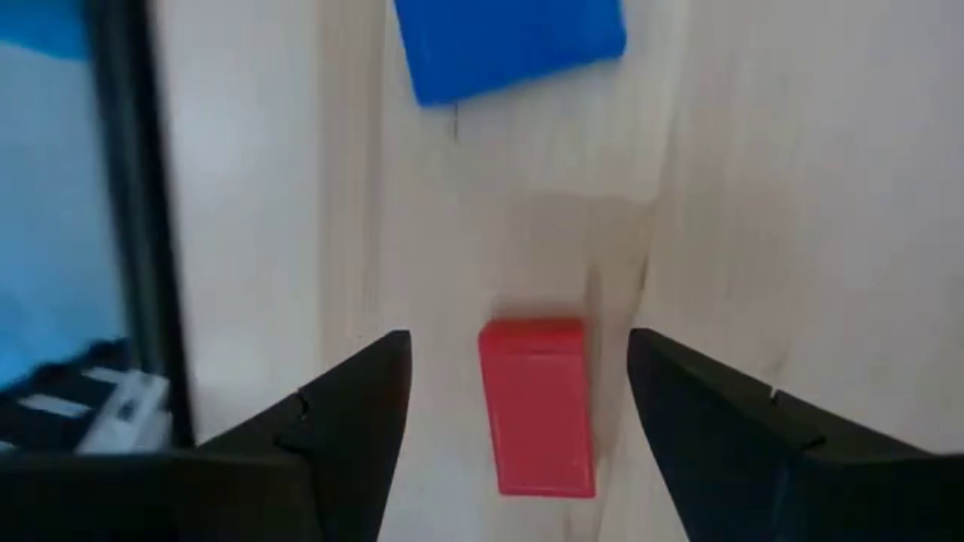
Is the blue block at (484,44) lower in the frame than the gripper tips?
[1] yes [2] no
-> 2
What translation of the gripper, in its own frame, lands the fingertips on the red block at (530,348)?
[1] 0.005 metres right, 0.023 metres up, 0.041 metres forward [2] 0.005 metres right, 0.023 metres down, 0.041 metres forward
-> 2
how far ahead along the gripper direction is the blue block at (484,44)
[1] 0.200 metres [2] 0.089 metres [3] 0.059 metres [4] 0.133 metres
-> 3
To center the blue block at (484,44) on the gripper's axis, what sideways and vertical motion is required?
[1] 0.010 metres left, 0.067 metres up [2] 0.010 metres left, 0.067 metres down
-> 1
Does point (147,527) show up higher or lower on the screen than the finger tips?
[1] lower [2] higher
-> 1
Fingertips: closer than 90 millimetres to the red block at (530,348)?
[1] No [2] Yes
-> 2
